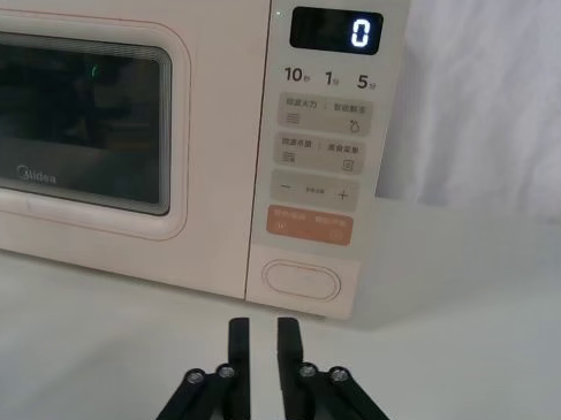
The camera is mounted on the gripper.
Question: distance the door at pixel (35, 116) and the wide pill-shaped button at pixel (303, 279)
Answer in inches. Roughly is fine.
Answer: Somewhere around 9 in.

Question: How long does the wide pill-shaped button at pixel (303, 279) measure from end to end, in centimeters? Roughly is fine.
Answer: Estimated 6 cm.

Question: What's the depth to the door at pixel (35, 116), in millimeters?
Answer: 343 mm or so.

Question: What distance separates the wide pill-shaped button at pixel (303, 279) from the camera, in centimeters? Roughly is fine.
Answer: Approximately 33 cm.

